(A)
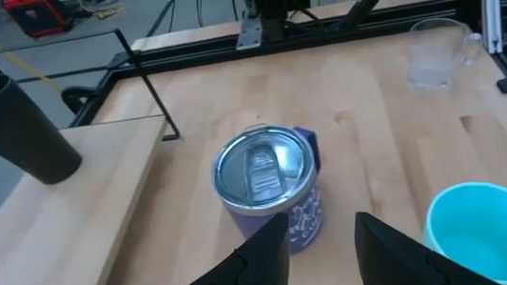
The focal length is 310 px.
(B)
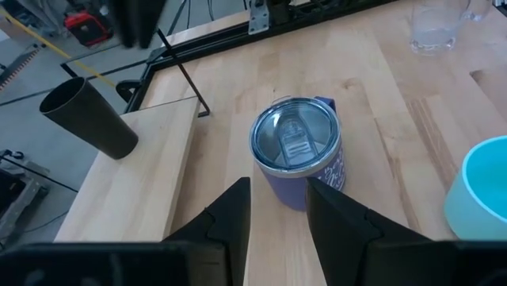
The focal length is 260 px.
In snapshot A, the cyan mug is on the right.
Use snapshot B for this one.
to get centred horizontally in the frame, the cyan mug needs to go left.
